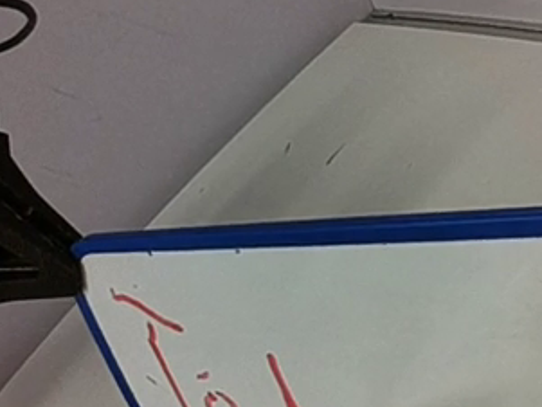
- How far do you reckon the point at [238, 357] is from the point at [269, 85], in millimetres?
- I'd say 544 millimetres.
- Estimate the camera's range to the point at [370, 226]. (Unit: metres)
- Its depth is about 0.138 metres.
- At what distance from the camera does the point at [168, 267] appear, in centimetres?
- About 18.5 centimetres.
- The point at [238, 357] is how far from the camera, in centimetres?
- Roughly 18.8 centimetres from the viewpoint.
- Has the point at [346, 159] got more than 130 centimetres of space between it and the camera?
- no
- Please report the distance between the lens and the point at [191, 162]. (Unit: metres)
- Maybe 0.672 metres.
